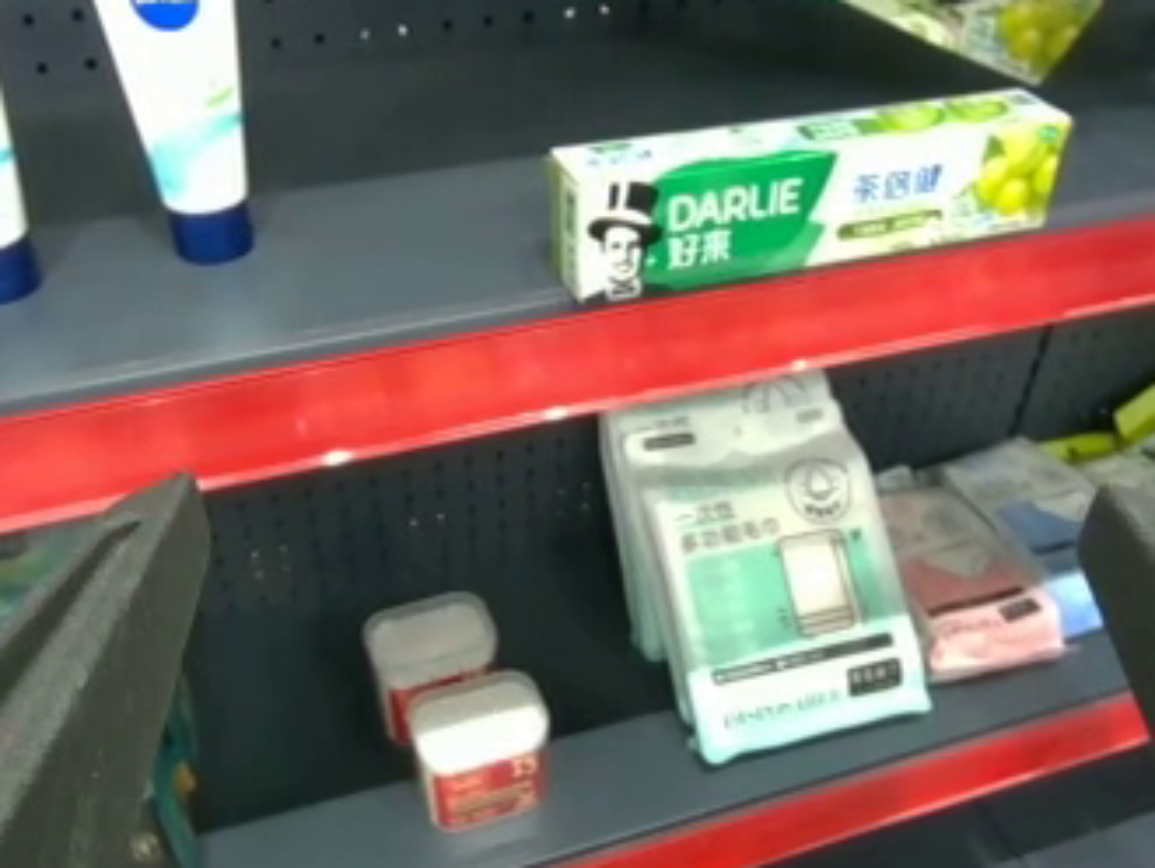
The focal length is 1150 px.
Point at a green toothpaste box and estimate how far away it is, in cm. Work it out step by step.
Pixel: (750, 201)
Endpoints: (804, 120), (822, 262)
Size in pixels = √((822 - 804)² + (262 - 120)²) = 143 px
Actual size ≈ 5.7 cm
Distance = focal length · actual size / size in pixels = 1150 · 5.7 / 143 = 45.8 cm
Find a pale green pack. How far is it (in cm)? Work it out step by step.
Pixel: (796, 666)
Endpoints: (738, 436), (814, 735)
Size in pixels = √((814 - 738)² + (735 - 436)²) = 309 px
Actual size ≈ 21.9 cm
Distance = focal length · actual size / size in pixels = 1150 · 21.9 / 309 = 81.5 cm
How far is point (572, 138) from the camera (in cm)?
58.0
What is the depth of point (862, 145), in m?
0.461
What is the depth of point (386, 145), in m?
0.578
